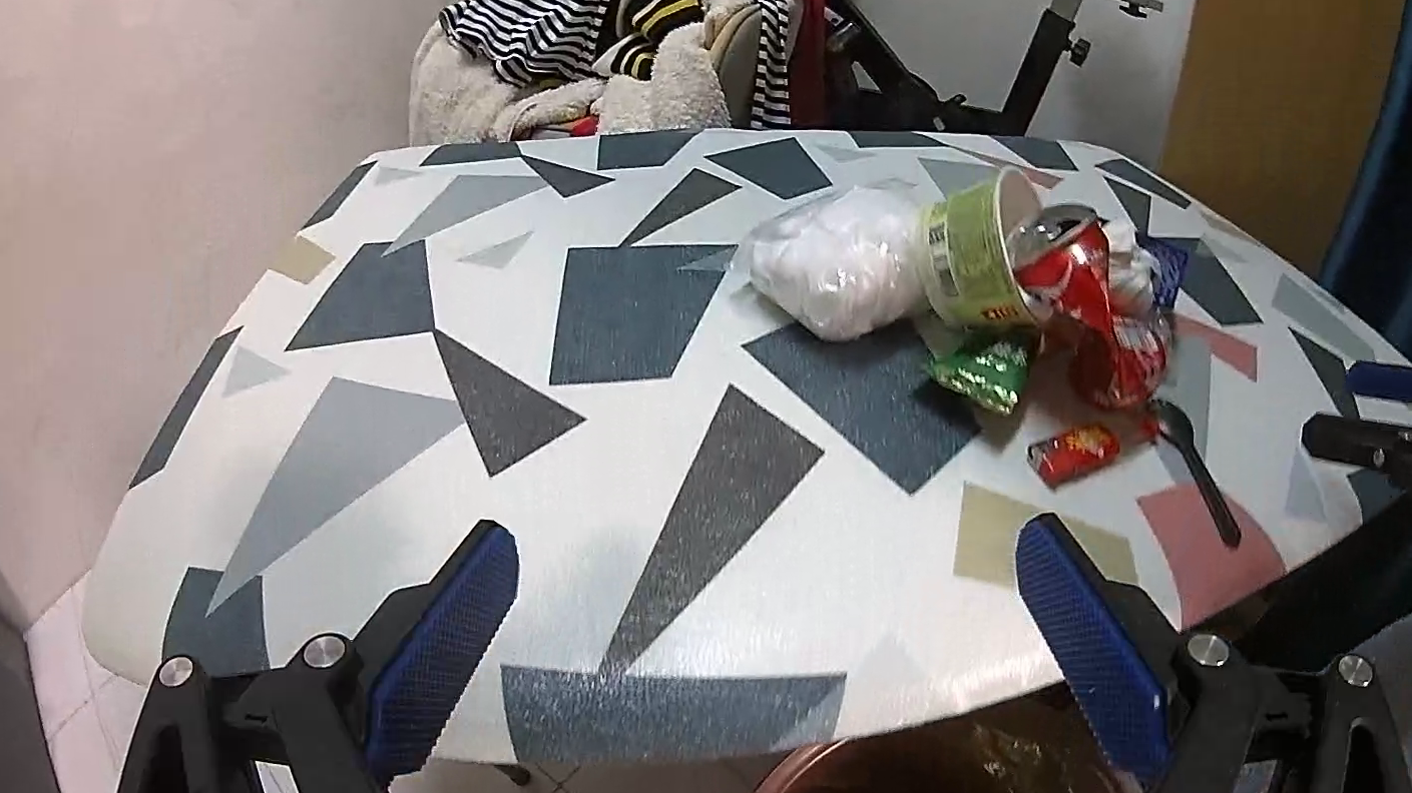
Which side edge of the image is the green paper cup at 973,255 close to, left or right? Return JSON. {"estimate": "right"}
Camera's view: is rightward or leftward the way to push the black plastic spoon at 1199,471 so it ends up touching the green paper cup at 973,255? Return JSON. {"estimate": "leftward"}
